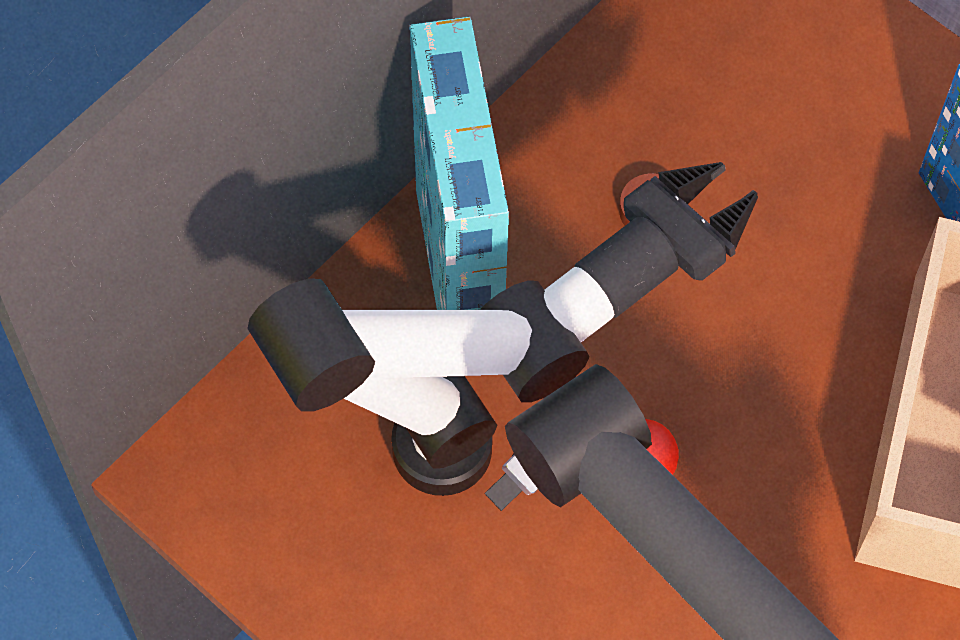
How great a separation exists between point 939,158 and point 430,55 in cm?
54.0

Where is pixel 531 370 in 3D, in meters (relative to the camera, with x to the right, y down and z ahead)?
(0.042, 0.041, 1.884)

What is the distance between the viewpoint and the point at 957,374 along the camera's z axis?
2.157m

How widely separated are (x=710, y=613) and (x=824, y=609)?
0.446 m

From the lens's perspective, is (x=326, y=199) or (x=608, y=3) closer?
(x=326, y=199)

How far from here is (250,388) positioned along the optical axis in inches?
84.63

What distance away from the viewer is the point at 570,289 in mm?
1916

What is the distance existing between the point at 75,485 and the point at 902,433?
0.750m

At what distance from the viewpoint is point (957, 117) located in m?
2.114

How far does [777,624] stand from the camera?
1.612 meters

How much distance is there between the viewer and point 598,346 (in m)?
2.170

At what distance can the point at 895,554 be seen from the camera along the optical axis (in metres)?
2.040

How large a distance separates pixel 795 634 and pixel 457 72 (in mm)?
599

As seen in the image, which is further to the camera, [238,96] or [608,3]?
[608,3]

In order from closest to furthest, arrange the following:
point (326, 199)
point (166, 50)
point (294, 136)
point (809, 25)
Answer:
point (166, 50) → point (294, 136) → point (326, 199) → point (809, 25)

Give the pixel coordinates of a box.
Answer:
(457, 167)

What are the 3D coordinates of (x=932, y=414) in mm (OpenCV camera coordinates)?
(422, 88, 2139)

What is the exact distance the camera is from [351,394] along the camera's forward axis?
1.824 metres
